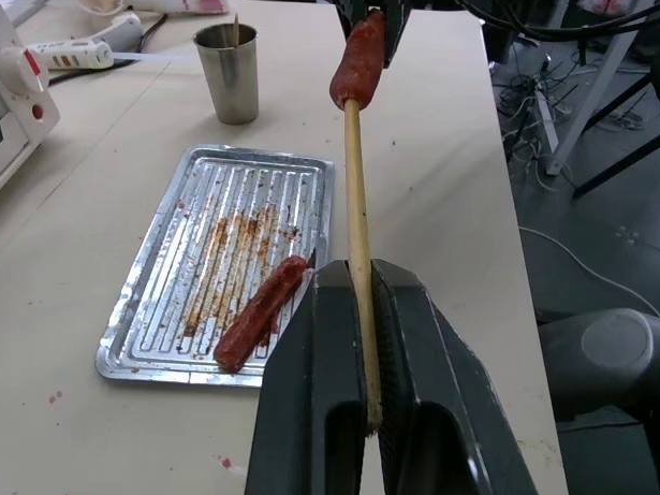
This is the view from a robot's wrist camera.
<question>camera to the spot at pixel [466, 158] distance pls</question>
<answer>Around 40.7 cm.</answer>
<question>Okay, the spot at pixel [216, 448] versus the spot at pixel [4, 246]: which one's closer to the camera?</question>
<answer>Should be the spot at pixel [216, 448].</answer>
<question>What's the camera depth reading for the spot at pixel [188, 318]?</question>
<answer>It's 28.1 cm away.</answer>
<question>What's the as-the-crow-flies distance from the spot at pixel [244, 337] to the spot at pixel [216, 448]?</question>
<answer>Close to 6.4 cm.</answer>
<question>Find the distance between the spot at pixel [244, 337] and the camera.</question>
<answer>Its depth is about 26.2 cm.</answer>
